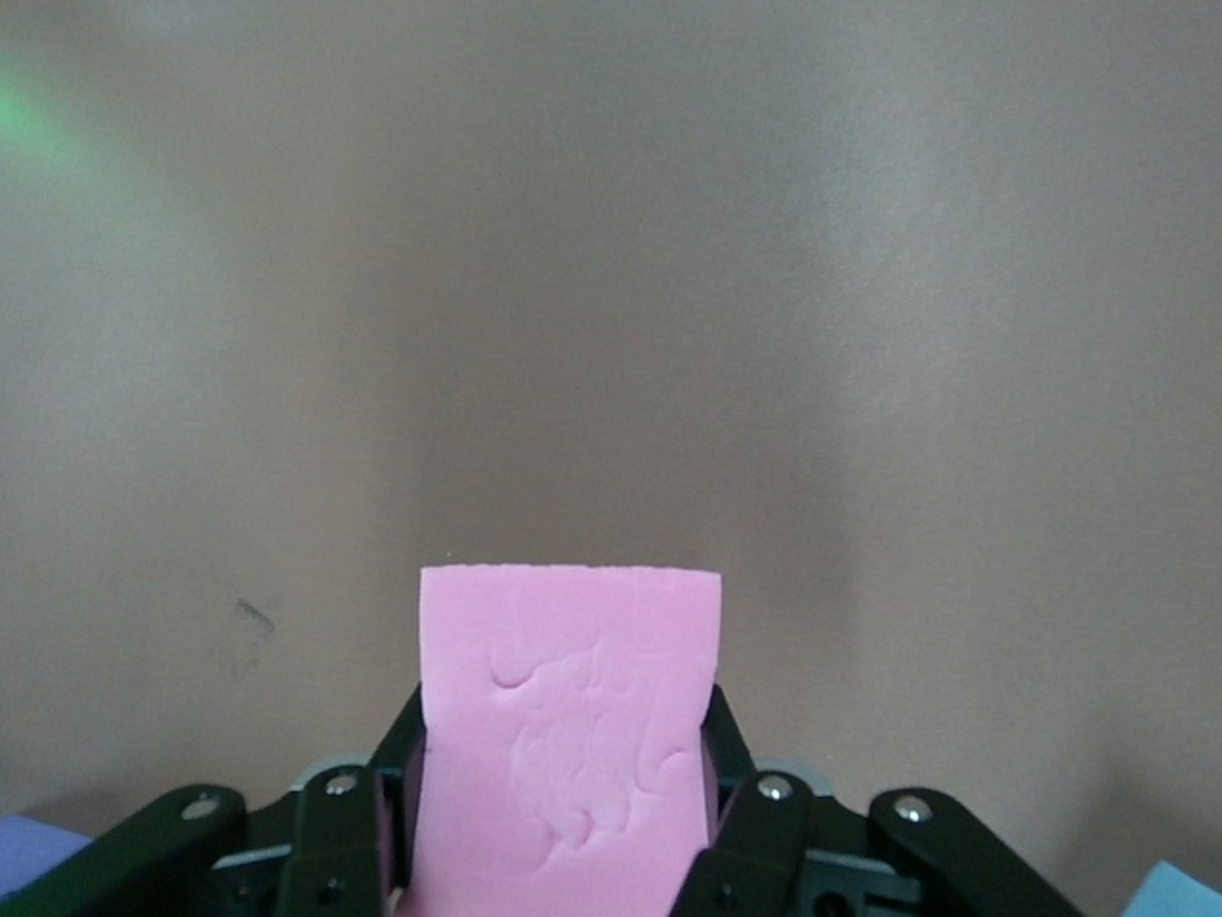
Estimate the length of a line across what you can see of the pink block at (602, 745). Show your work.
True span ~ 5.0 cm
Edge pixels: (428, 736), (699, 751)
Apparent span = sqrt((699 - 428)**2 + (751 - 736)**2) = 271 px
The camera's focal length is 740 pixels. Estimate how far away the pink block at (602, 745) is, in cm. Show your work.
Distance from the camera = focal length * true span / apparent span = 740 * 5.0 / 271 = 13.7 cm
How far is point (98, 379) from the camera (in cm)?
32.0
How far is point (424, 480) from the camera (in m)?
0.272
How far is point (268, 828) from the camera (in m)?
0.111
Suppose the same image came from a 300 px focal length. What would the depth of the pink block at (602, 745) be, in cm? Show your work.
Distance from the camera = focal length * true span / apparent span = 300 * 5.0 / 271 = 5.5 cm
